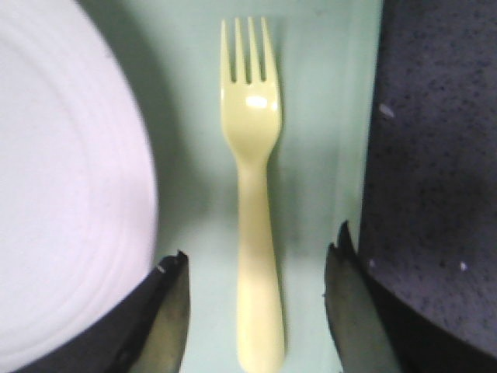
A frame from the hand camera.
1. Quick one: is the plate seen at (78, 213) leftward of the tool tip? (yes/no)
Yes.
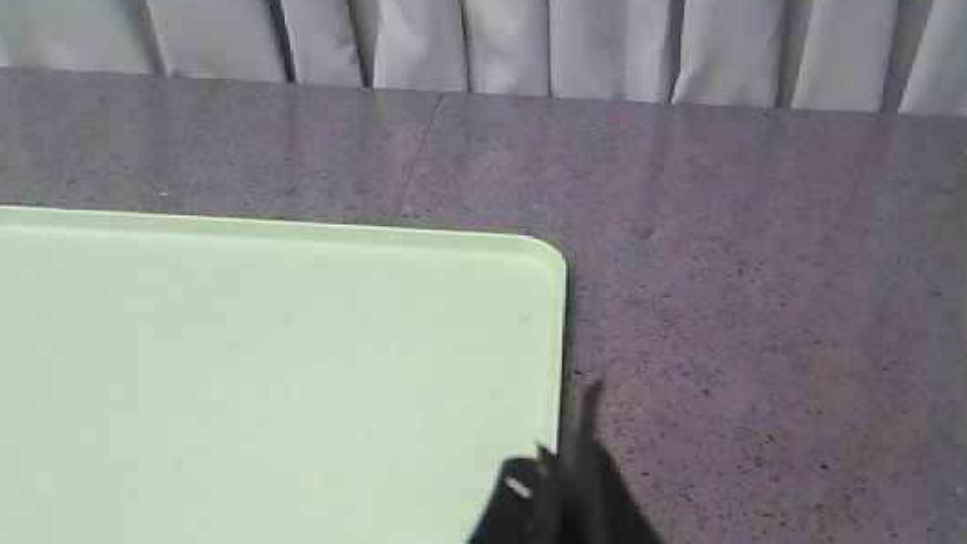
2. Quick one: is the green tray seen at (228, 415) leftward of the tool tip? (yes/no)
Yes.
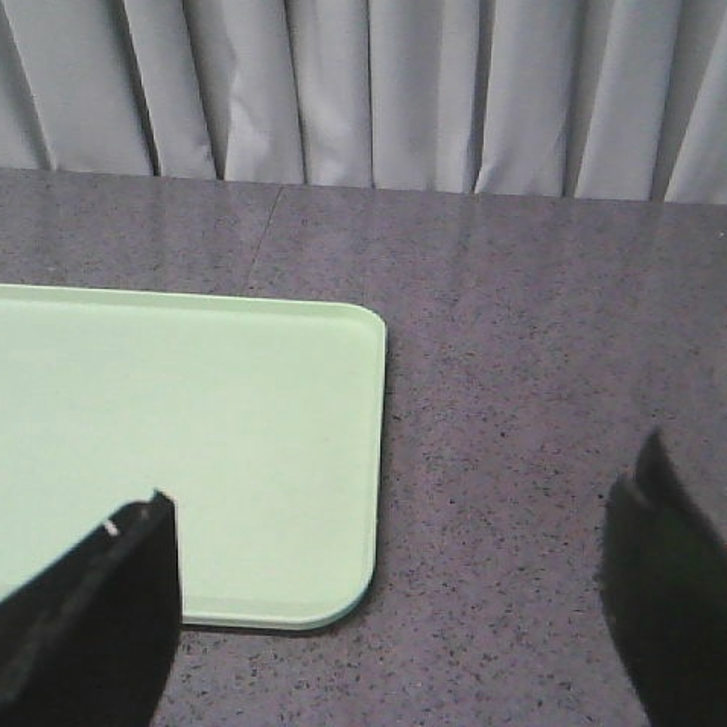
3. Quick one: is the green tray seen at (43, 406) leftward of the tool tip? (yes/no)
Yes.
